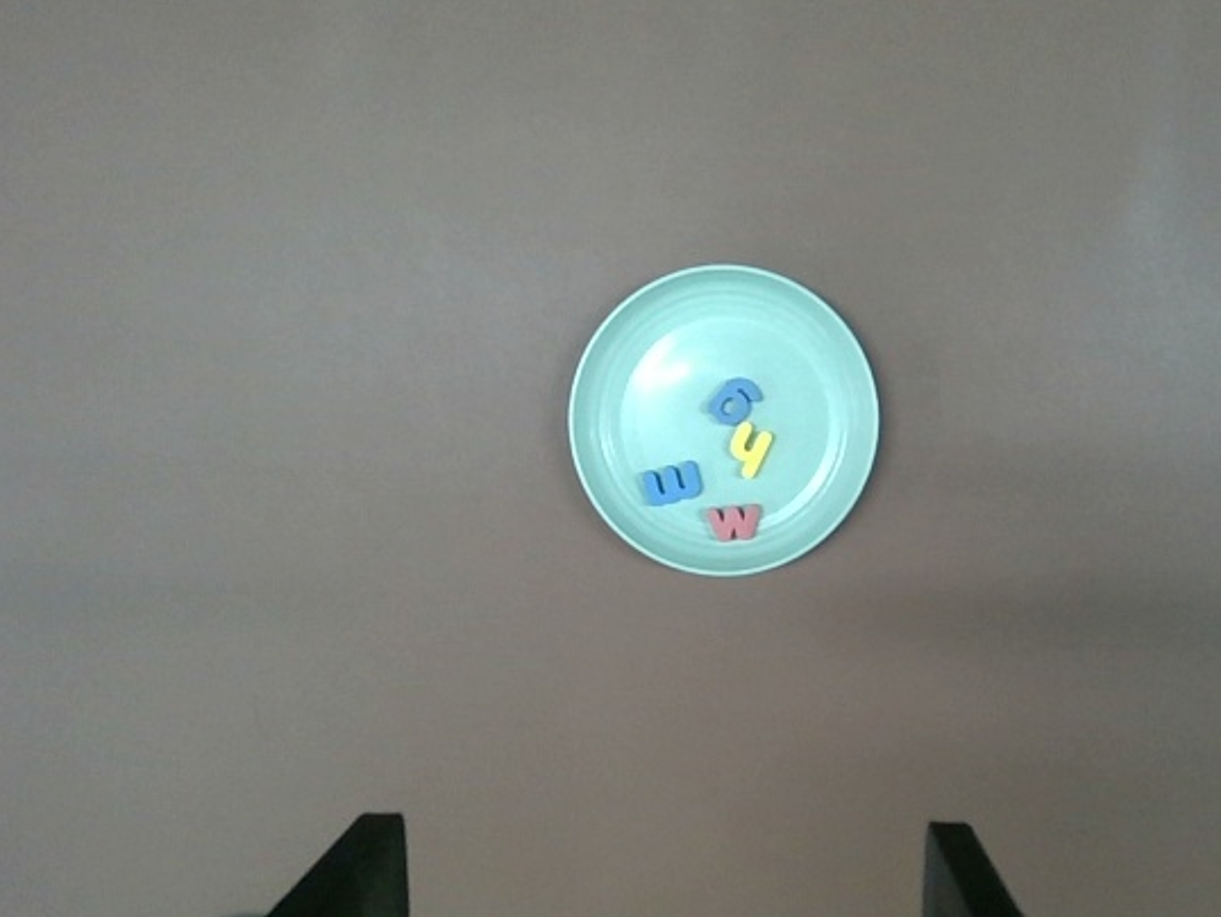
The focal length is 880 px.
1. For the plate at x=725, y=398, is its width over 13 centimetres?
Yes.
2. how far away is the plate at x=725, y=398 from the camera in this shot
57.6 centimetres.
